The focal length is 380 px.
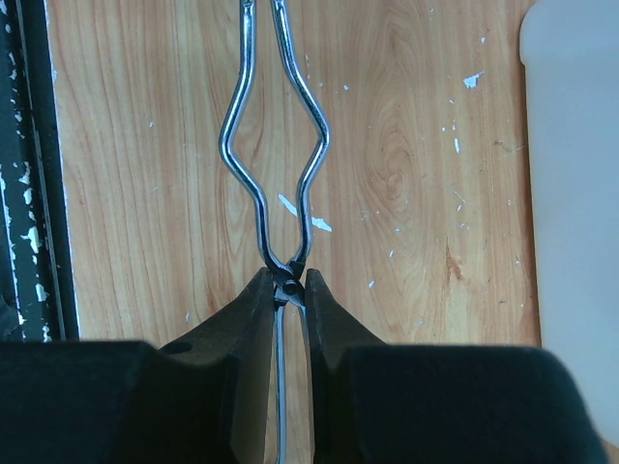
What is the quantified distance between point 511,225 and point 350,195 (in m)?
0.117

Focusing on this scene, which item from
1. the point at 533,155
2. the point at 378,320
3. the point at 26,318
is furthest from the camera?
the point at 533,155

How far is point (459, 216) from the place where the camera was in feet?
0.758

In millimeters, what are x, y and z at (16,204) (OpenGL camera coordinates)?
(-123, 11, -158)

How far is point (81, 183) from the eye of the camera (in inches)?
6.50

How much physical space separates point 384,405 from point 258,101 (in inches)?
7.12

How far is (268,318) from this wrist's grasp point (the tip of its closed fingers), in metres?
0.037

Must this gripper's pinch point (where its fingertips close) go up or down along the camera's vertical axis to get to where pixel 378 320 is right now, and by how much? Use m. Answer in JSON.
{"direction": "down", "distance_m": 0.032}

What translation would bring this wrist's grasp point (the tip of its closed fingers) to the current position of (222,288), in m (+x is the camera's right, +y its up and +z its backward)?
(-0.035, -0.010, -0.037)

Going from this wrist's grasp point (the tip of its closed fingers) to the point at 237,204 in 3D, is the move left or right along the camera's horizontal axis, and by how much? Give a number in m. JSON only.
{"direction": "left", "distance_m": 0.028}

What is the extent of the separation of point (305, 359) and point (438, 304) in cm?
8.8

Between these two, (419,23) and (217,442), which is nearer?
(217,442)

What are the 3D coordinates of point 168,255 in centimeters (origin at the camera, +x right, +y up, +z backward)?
(-6.5, -1.2, -17.7)

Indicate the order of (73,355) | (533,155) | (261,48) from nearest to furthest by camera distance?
(73,355)
(261,48)
(533,155)

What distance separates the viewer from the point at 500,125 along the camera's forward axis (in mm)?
240

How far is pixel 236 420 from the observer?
0.064 meters

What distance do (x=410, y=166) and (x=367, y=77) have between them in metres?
0.056

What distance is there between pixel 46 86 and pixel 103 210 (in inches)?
2.27

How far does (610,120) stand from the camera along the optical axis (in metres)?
0.190

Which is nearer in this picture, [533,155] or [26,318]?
[26,318]

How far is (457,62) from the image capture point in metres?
0.229

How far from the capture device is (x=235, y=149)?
18.6 centimetres

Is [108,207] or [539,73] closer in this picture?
[108,207]

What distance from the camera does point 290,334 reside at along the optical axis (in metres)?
0.197

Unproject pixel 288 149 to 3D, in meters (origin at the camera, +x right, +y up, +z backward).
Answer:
(-0.009, 0.042, -0.195)

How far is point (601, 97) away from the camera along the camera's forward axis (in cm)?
19.4

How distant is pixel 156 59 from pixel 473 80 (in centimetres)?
18.4
